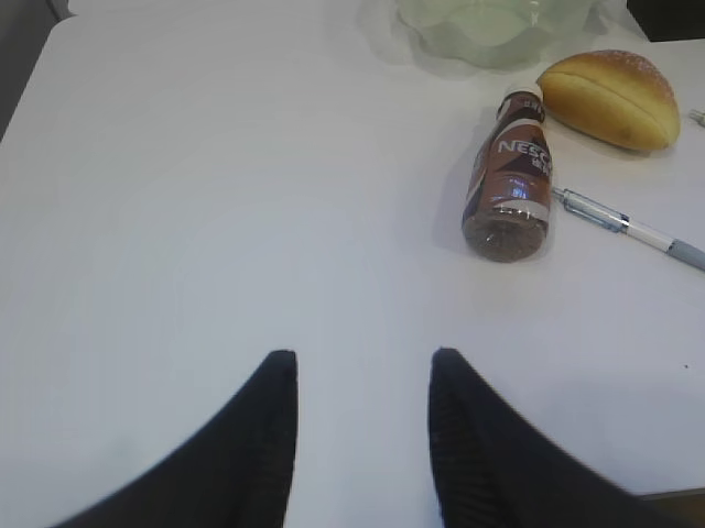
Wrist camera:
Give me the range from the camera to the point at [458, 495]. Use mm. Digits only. 94
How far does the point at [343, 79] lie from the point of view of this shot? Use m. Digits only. 0.539
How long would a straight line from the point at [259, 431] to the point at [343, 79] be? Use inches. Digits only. 19.5
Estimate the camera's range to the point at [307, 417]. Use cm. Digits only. 33.8
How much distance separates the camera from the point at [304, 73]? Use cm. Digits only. 54.9
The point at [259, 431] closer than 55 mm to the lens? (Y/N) N.
